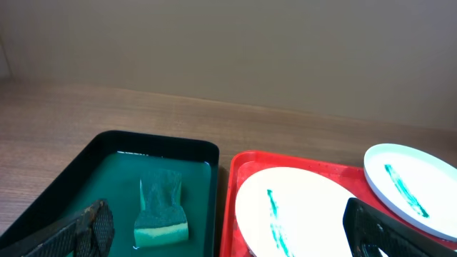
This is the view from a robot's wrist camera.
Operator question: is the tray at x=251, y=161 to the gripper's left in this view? nope
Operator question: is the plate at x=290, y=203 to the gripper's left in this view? nope
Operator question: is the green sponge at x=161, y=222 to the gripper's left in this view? yep
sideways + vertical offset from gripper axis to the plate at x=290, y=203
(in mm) 88 millimetres right, then 166 millimetres down
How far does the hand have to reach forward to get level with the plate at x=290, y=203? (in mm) about 179 millimetres
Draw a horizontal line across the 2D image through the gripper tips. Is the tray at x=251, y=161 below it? nope
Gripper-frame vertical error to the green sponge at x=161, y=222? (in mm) 122 millimetres down
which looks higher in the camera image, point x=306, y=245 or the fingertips the fingertips
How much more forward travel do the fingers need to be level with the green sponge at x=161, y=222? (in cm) about 10.4 centimetres
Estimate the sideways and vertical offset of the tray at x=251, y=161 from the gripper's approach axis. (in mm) 38 millimetres right, then 153 millimetres down
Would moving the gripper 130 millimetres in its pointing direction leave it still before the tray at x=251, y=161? yep
